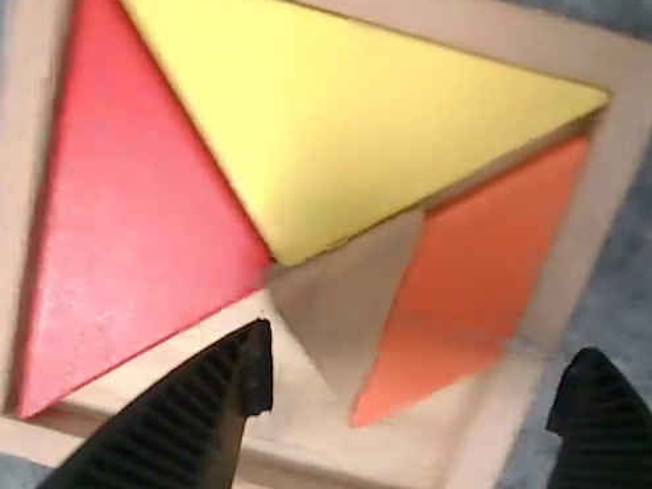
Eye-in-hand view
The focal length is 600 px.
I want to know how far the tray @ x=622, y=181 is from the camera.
121 mm, roughly.

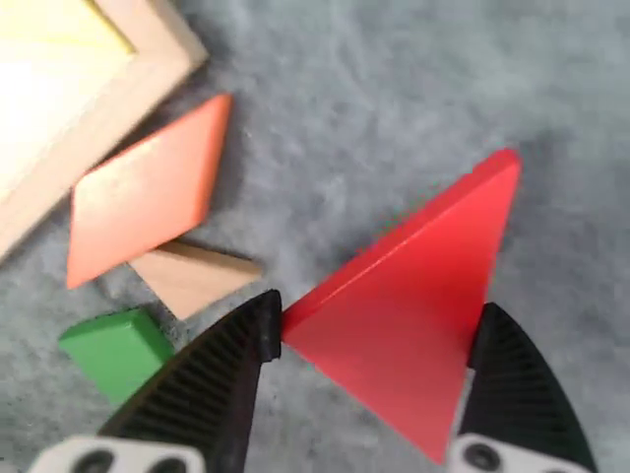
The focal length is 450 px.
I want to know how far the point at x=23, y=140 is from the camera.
127 mm, roughly.

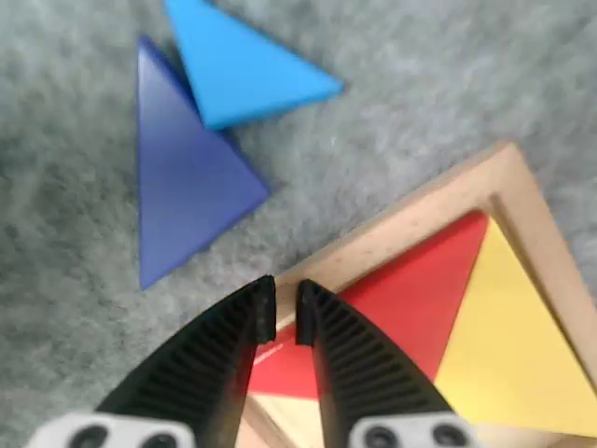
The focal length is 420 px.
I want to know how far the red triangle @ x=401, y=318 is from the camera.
131 mm, roughly.

